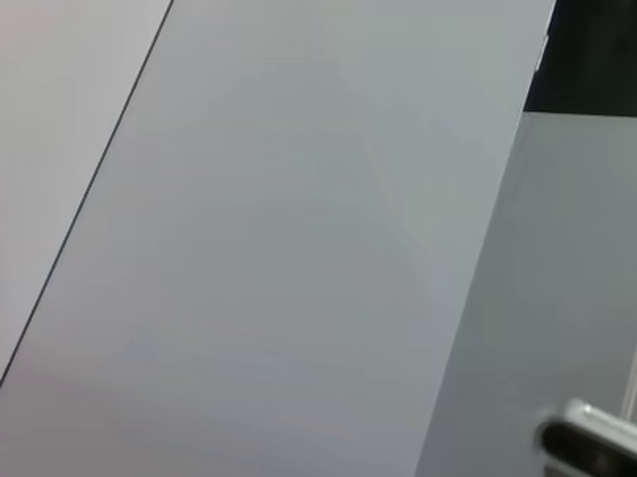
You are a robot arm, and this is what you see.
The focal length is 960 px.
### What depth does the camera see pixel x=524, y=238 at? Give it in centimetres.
About 153 cm.

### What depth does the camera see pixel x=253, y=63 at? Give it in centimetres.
About 98 cm.

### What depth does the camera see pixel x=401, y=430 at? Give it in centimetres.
About 89 cm.

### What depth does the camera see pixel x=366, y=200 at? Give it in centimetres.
About 94 cm.

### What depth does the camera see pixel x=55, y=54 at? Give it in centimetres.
About 83 cm.

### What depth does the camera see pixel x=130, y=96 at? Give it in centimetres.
About 98 cm.

